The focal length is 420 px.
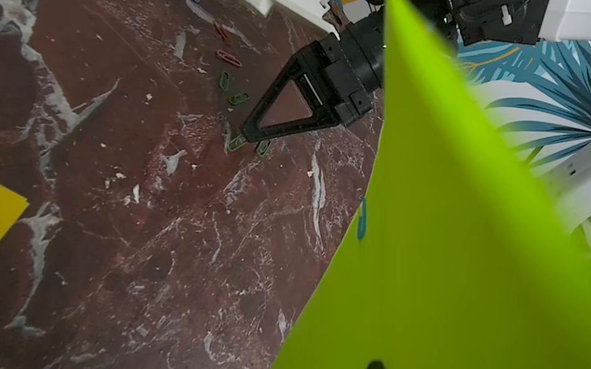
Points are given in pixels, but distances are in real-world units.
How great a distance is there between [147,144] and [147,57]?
0.252ft

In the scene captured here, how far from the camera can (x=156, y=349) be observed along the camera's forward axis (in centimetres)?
28.1

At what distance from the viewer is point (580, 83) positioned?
0.654 meters

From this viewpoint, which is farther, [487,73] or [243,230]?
[487,73]

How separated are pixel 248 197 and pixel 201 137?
0.196 feet

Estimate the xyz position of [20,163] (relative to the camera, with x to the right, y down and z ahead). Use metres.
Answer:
(-0.148, -0.013, 0.272)

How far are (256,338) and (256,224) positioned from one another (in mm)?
85

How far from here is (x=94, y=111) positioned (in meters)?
0.314

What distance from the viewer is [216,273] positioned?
32.6cm

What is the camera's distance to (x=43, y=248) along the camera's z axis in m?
0.263

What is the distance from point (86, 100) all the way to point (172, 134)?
0.059 m

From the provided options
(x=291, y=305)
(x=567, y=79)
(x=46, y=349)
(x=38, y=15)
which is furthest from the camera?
(x=567, y=79)

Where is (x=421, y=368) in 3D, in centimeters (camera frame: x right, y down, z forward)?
(2.4, 3.2, 7.7)

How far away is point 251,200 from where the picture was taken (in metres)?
0.376

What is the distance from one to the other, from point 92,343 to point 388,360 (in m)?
0.216

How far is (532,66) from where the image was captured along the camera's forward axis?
2.182ft

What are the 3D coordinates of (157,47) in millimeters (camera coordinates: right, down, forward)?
(-110, -109, 375)

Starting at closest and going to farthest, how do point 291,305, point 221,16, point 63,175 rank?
point 63,175
point 291,305
point 221,16

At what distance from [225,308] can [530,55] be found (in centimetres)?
64.0

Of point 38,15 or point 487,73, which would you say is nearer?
point 38,15

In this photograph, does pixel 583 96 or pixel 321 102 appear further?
pixel 583 96

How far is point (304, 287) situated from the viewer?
1.243 feet

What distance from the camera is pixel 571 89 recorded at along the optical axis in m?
0.667
